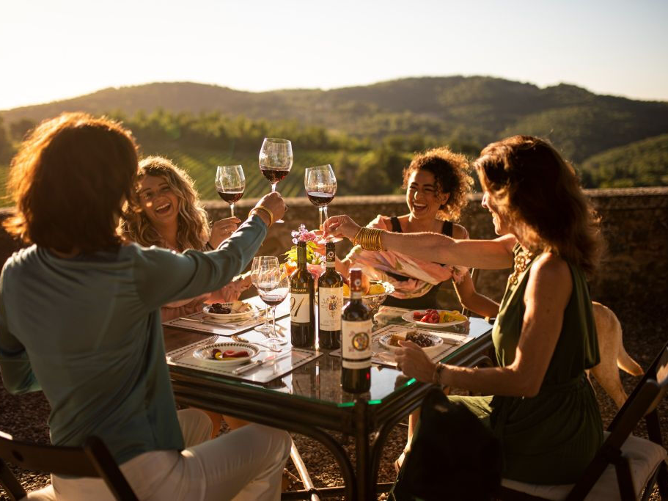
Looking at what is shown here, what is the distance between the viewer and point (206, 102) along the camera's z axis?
31618 mm

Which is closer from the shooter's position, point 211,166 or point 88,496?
point 88,496

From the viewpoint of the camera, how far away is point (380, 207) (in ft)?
20.4

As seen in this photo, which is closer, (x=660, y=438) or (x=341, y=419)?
(x=341, y=419)

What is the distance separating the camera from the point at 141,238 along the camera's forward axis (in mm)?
3125

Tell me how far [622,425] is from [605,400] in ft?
8.90

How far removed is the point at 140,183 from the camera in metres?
3.14

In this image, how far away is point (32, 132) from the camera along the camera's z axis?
1.59 meters

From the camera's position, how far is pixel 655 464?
1922 mm

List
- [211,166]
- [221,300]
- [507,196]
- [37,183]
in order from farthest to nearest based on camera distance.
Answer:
[211,166] > [221,300] > [507,196] > [37,183]

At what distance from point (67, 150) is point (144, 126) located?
2393cm

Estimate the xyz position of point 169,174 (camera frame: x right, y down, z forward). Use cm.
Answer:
(-97, -45, 325)

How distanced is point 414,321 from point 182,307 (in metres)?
1.15

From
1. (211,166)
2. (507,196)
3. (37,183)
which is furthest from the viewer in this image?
(211,166)

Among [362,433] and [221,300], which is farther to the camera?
[221,300]

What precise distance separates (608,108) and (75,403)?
26937 mm

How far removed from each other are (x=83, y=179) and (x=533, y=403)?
1.54 metres

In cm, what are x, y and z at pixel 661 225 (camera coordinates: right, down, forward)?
(366, -28, 632)

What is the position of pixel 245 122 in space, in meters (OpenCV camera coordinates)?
(-4.08, -5.89, 25.42)

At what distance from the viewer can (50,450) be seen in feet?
3.99

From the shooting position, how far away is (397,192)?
2115cm

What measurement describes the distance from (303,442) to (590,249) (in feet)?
7.54

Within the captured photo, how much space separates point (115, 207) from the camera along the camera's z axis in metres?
1.46
